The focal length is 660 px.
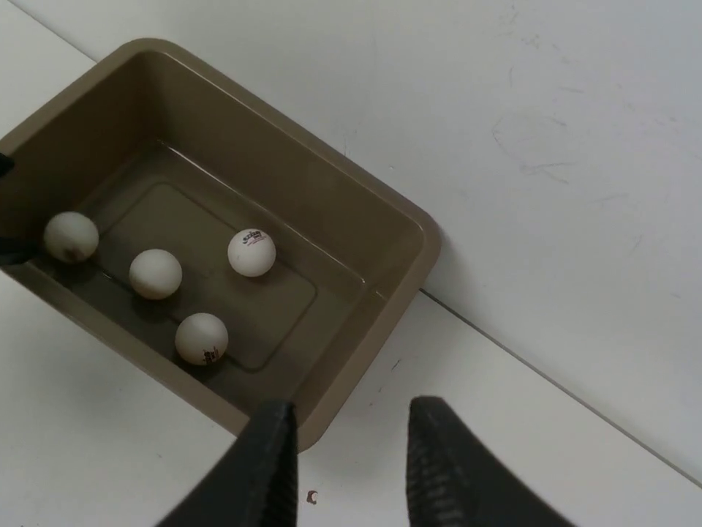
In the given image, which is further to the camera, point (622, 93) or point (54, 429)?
point (54, 429)

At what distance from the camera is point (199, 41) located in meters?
0.53

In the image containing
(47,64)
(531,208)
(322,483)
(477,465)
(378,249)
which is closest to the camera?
(477,465)

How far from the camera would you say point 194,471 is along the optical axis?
0.48m

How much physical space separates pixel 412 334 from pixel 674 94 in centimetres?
29.4

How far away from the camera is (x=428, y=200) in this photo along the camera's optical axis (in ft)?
1.67

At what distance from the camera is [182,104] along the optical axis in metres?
0.55

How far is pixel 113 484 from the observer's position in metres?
0.47

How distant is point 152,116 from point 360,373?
29.8 centimetres

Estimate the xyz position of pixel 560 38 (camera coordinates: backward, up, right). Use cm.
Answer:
(-36.1, 12.0, 11.1)

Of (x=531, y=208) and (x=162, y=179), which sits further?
(x=162, y=179)

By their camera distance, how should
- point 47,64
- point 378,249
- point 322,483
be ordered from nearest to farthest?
point 322,483 < point 378,249 < point 47,64

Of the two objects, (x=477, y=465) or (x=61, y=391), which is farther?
(x=61, y=391)

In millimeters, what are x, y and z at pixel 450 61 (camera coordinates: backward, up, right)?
(-409, 123, 61)

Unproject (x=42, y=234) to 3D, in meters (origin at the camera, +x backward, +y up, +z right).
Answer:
(-0.520, 0.023, -0.243)

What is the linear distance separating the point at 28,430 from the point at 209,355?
0.14m

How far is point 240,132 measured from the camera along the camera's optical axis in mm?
536

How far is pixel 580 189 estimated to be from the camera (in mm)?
424

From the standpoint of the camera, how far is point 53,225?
1.649ft

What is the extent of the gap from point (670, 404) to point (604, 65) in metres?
0.29

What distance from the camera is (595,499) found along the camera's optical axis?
0.55m

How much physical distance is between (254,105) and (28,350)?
254 mm

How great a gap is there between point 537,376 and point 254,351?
252 mm
